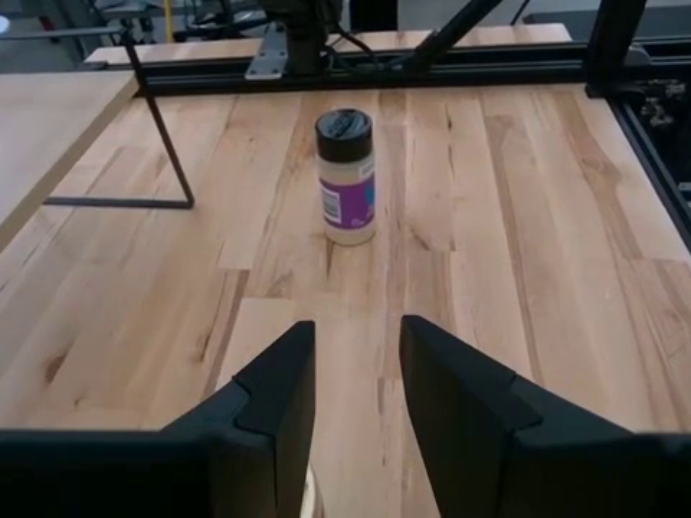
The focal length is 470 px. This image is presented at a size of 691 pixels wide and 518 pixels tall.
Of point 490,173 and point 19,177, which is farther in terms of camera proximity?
point 490,173

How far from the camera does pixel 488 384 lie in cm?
7.4

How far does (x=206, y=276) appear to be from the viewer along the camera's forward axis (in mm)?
409

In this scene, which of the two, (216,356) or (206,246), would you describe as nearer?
(216,356)

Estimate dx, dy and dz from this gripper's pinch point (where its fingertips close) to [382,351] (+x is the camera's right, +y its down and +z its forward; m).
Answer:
(0.024, 0.049, 0.239)

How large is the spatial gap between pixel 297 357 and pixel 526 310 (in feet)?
1.052

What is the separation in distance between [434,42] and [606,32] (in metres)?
0.191

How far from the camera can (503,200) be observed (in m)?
0.456

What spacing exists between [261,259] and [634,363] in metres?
0.298

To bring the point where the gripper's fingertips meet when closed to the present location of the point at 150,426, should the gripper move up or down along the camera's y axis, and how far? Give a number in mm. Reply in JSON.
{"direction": "down", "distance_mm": 97}

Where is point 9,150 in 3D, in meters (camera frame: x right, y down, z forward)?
(-0.228, -0.074, 0.300)

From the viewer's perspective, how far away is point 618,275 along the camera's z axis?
15.17 inches

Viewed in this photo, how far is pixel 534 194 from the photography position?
0.459m

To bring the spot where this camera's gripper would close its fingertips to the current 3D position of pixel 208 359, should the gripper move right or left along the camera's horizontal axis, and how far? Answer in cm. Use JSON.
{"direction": "left", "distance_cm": 10.9}

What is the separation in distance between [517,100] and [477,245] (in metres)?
0.262

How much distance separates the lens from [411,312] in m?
0.371

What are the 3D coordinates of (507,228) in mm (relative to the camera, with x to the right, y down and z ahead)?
(145, -28, 430)

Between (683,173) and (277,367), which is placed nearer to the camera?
(277,367)

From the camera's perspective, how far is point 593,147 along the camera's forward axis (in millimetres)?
503

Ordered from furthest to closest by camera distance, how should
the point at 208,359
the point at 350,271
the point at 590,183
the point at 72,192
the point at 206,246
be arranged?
1. the point at 72,192
2. the point at 590,183
3. the point at 206,246
4. the point at 350,271
5. the point at 208,359

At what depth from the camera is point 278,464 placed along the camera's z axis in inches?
2.62

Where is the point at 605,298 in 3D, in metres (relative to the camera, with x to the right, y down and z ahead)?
(0.199, 0.031, 0.370)

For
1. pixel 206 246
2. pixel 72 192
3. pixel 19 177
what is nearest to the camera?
pixel 19 177

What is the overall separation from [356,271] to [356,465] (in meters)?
0.164

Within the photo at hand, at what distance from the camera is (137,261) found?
428 millimetres

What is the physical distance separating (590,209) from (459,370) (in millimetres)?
420

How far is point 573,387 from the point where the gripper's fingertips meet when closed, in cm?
26.7
